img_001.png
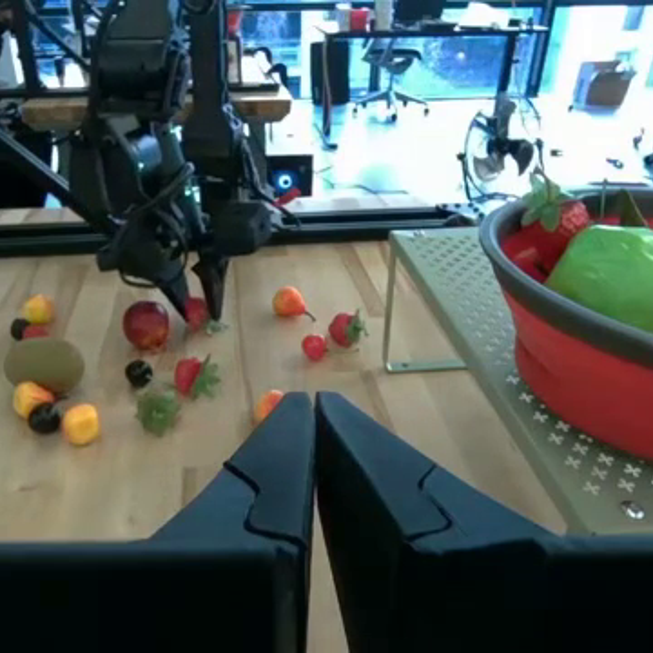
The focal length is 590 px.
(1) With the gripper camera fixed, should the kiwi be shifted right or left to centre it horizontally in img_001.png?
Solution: right
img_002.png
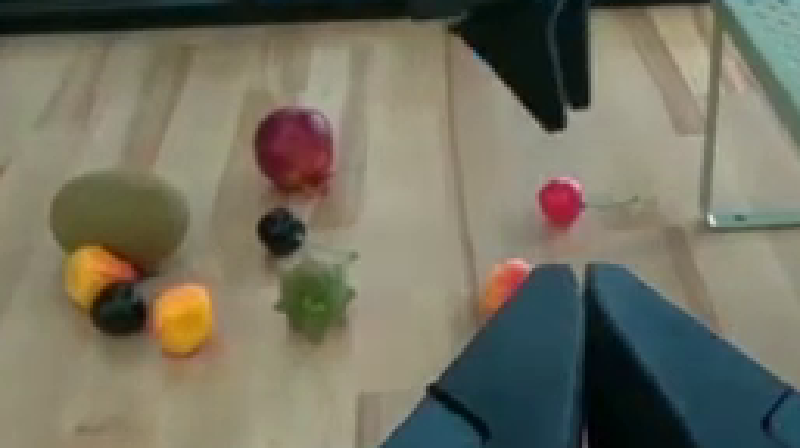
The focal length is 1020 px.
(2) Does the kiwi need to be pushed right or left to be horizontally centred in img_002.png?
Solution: right
